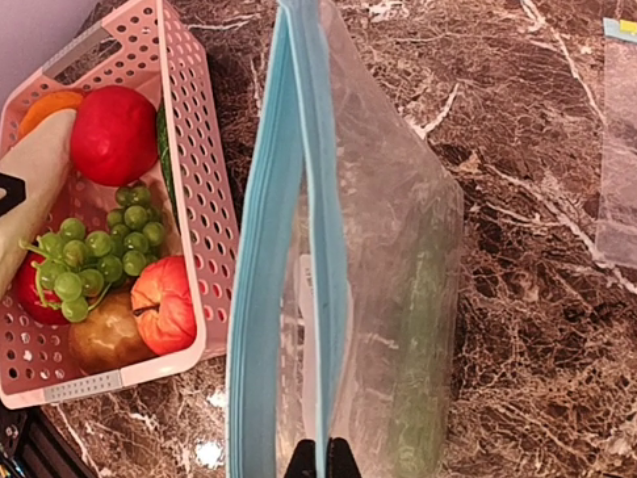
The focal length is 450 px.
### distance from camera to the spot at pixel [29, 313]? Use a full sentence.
In camera coordinates, the spot at pixel [29, 313] has a depth of 31.3cm.

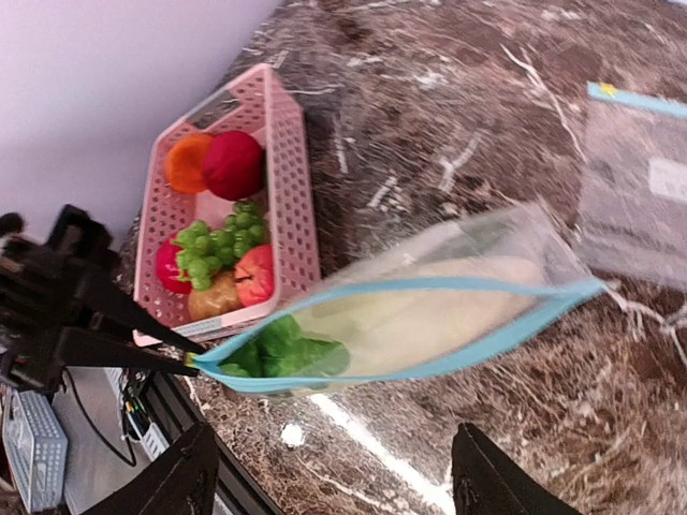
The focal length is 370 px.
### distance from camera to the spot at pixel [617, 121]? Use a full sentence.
In camera coordinates, the spot at pixel [617, 121] has a depth of 24.7cm.

